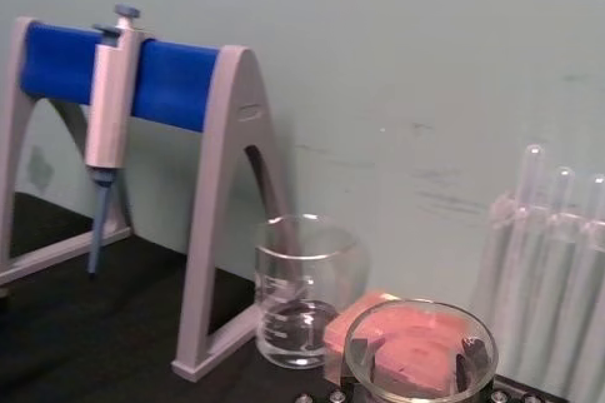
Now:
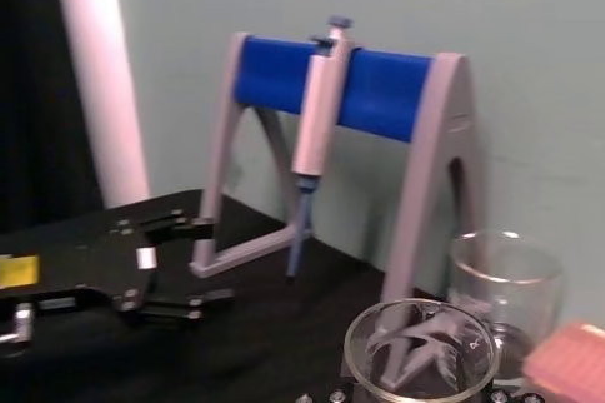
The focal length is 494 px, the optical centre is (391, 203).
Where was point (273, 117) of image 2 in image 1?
[76, 110]
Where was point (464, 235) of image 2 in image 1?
[269, 221]
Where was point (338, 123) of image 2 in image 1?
[131, 114]
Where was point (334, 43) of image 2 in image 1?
[121, 33]
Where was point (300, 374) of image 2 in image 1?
[108, 374]
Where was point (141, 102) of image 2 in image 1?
out of view
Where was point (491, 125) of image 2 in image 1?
[293, 116]
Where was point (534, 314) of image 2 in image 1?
[331, 287]
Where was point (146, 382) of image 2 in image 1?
out of view
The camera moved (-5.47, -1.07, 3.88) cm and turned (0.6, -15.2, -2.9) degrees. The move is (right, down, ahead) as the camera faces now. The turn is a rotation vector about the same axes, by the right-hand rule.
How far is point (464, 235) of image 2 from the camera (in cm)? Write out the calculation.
Match in image 1: (269, 221)
Lens distortion: small
With the camera's turn undone = (269, 221) rotated by (-0.6, 15.2, 2.9) degrees = (402, 223)
Shift in x = 402 - 464 = -62 px
Pixels from centre = 402 - 391 = 11 px
Depth = (focal length * move right - pixels from centre * move ahead) / shift = (494 * (-5.47) - 11 * 3.88) / (-62) = (-2702.18 - 42.68) / (-62) = -2744.86 / (-62) = 44.3 cm
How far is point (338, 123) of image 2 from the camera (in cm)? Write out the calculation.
Match in image 1: (131, 114)
Lens distortion: small
With the camera's turn undone = (131, 114) rotated by (-0.6, 15.2, 2.9) degrees = (285, 119)
Shift in x = 285 - 338 = -53 px
Pixels from centre = 285 - 391 = -106 px
Depth = (focal length * move right - pixels from centre * move ahead) / shift = (494 * (-5.47) - (-106) * 3.88) / (-53) = (-2702.18 - (-411.28)) / (-53) = -2290.9 / (-53) = 43.2 cm
